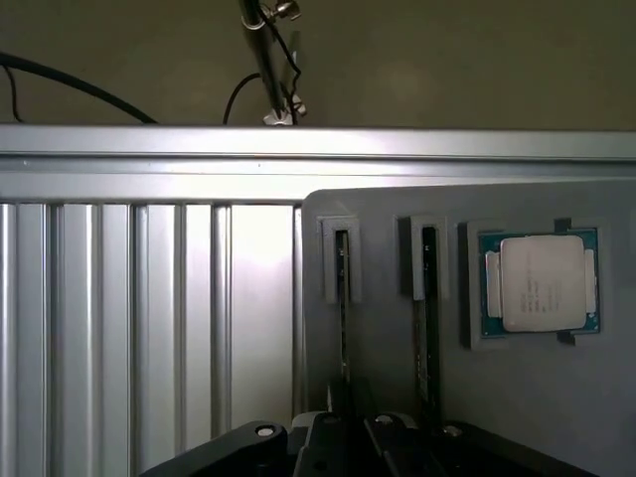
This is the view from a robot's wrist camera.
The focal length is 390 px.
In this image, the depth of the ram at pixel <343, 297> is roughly 167 mm.
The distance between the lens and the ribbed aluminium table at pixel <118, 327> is 188 mm.
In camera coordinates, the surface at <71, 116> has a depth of 1027 mm.
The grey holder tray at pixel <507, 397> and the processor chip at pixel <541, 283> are 58 mm apart.
